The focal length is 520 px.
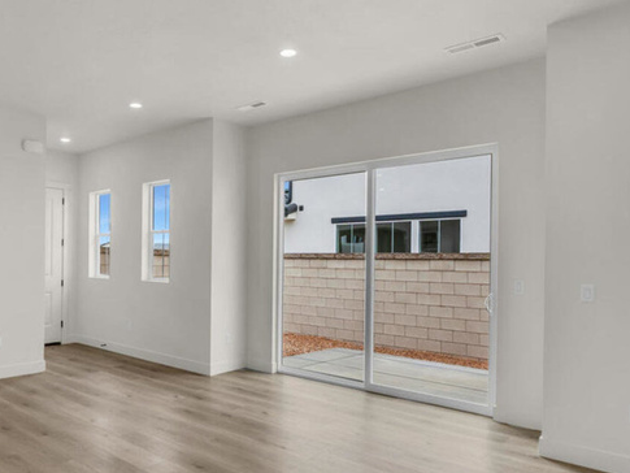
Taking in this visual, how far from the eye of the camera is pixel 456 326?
573cm

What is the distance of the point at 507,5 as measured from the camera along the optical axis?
3.54m

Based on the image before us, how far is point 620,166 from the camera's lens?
3.64 metres

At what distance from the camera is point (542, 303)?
4.38 metres

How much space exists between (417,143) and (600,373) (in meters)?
2.34

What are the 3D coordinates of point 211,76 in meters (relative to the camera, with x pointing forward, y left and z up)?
(4.38, 0.94, 1.37)

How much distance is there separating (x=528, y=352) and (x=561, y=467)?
0.98 metres

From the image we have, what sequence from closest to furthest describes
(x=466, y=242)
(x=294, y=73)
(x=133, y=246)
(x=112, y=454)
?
(x=112, y=454), (x=294, y=73), (x=466, y=242), (x=133, y=246)

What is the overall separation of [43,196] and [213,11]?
317cm

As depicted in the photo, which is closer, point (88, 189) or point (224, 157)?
point (224, 157)

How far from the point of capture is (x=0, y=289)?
4.79 metres

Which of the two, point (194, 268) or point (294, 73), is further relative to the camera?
point (194, 268)

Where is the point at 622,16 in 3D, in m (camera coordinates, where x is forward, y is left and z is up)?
(3.66, -1.76, 1.31)

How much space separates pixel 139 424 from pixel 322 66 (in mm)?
3204

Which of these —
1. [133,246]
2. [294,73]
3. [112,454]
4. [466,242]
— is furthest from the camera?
[133,246]

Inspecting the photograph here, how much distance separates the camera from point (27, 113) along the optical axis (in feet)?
16.7

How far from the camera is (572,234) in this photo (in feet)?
12.3

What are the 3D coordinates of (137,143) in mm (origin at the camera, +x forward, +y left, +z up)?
(6409, 2363, 1207)

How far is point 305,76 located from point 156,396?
3.16 metres

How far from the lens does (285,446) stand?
3533 mm

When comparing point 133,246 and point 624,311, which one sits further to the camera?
point 133,246

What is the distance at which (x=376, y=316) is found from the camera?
5.44m

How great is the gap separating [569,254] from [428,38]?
5.68ft
